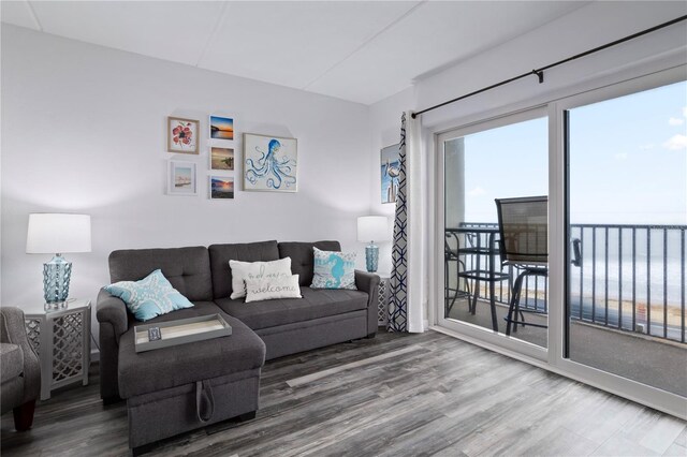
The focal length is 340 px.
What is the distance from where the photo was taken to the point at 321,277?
323 centimetres

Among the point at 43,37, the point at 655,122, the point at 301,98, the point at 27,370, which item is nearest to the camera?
the point at 27,370

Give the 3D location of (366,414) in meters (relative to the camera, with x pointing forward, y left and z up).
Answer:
(1.97, -0.13, -1.09)

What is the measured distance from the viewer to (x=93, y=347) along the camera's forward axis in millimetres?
2812

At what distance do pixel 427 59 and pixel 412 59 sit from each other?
14cm

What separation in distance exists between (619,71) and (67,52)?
4.01 m

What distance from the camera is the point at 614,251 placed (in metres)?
2.40

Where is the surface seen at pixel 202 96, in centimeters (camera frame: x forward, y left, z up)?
(321, 135, 127)

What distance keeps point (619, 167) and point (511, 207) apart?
0.77 meters

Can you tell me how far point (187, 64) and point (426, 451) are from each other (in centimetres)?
354

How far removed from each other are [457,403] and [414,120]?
102 inches

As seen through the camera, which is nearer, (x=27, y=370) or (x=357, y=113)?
(x=27, y=370)

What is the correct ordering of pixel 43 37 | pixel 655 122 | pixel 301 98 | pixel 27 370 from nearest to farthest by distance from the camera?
1. pixel 27 370
2. pixel 655 122
3. pixel 43 37
4. pixel 301 98

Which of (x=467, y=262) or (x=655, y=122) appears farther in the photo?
(x=467, y=262)

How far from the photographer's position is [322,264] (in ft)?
10.7

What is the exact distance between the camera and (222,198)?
3312 millimetres

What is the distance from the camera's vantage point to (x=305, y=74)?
3355 mm

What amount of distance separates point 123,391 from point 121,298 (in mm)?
892

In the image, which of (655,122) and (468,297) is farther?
(468,297)

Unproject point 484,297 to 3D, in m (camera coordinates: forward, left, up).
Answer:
(3.26, -1.37, -0.67)

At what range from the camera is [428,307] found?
3.60 metres

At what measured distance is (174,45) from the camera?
2787mm

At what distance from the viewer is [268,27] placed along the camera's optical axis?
254cm
